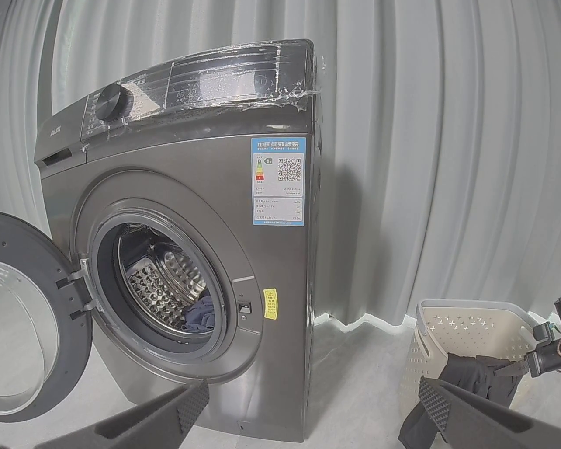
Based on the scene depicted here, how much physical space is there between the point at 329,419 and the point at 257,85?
79.2 centimetres

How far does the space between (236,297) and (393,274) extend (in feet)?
2.524

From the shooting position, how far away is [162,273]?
28.23 inches

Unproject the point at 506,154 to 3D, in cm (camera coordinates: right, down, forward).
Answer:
(87.9, -33.1, 64.5)

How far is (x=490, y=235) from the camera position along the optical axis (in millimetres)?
724

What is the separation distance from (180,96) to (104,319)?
514mm

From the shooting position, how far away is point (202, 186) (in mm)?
307

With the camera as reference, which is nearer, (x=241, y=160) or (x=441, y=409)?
(x=441, y=409)

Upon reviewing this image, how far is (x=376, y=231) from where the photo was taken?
34.45 inches

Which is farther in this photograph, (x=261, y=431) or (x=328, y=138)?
(x=328, y=138)

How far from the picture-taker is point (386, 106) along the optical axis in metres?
0.746

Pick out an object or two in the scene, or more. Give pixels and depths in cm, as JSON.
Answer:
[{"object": "drum", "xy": [161, 284], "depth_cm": 69.8}]

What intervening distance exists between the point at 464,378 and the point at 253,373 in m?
0.418

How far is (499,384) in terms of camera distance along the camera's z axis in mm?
253

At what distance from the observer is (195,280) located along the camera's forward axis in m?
0.717

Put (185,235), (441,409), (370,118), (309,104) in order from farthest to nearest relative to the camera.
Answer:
1. (370,118)
2. (185,235)
3. (309,104)
4. (441,409)

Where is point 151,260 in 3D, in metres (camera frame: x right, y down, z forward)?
(-0.435, 0.107, 0.711)

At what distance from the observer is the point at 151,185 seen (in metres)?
0.331
